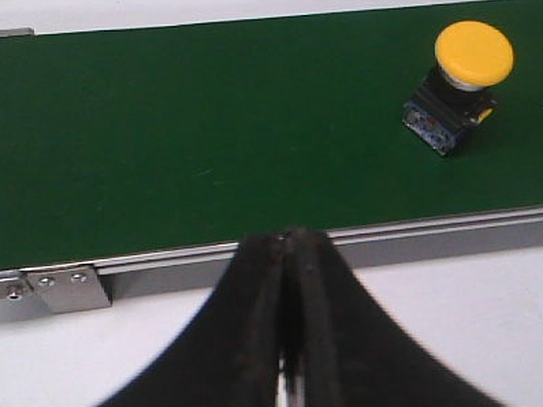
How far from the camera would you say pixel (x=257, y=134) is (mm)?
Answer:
about 382 millimeters
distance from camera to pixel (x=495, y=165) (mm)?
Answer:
about 379 millimeters
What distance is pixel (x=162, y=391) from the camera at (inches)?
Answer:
about 2.9 inches
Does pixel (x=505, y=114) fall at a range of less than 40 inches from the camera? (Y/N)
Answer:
Y
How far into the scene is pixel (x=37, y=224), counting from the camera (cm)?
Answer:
about 35.3 centimeters
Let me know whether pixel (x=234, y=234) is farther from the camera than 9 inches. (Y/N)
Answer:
Y
